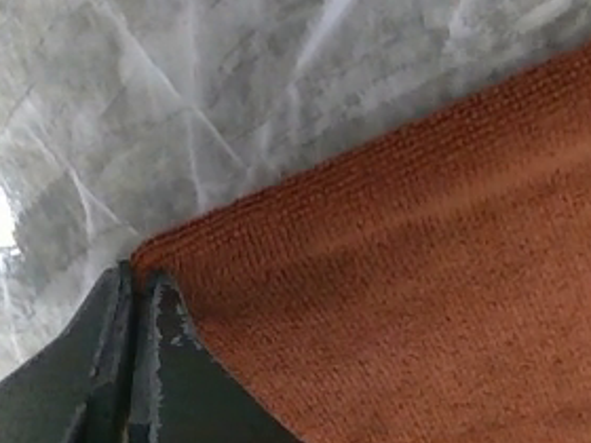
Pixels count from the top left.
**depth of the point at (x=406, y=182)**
It's roughly 14.6 centimetres from the lens.

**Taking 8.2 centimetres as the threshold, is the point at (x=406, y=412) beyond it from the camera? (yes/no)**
yes

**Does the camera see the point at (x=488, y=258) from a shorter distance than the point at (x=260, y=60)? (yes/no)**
no

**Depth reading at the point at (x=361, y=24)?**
Maybe 13.4 centimetres.

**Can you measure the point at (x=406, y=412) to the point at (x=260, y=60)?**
7.8 centimetres or so.

